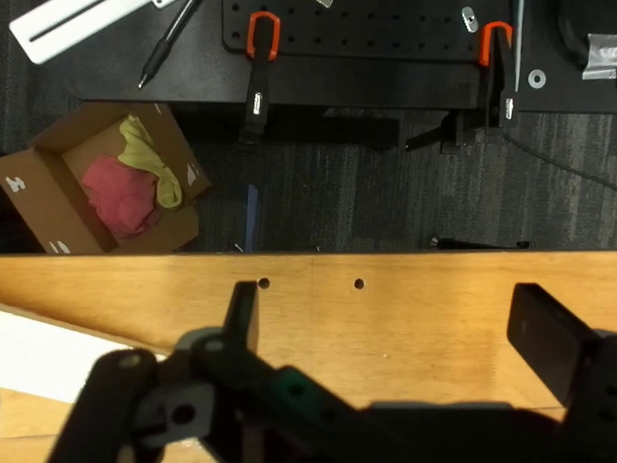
Compare the depth of the open carton near (31,186) and the spot at pixel (524,193); which is closer to the camera? It looks like the open carton near (31,186) is nearer.
How far is the spot at pixel (373,128) from me, looking through this camera? No need to be exact. 50 in.
How much is the distance from the spot at pixel (29,259) to the open carton near (31,186)? No need to be exact. approx 30 in
